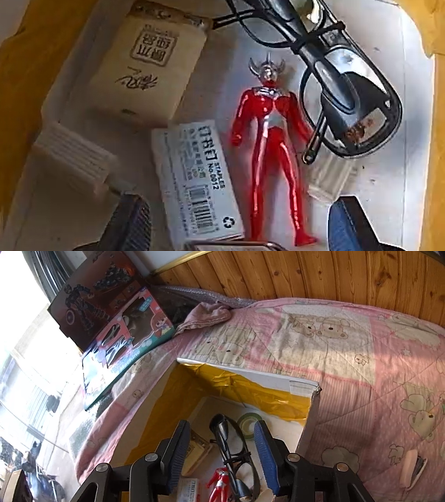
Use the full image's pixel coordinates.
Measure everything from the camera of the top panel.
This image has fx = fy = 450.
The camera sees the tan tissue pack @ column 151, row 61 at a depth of twenty-six centimetres.
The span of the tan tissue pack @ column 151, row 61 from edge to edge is five centimetres.
